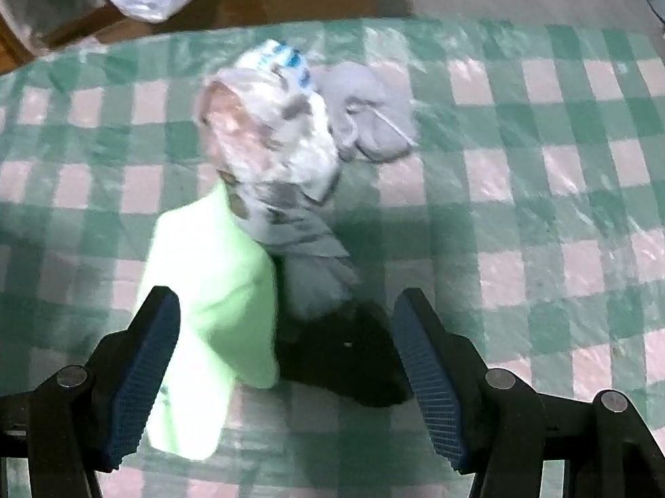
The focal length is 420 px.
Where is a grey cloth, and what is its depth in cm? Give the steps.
Location: (372, 119)
Edge pixels: (358, 63), (376, 162)
Size in the image = √((376 − 358)² + (162 − 63)²) = 101 px
Physical size ≈ 6.0 cm
Depth = focal length × physical size / size in the image = 420 × 6.0 / 101 = 25.0 cm
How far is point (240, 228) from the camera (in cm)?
23.8
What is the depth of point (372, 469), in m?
0.192
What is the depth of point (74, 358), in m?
0.235
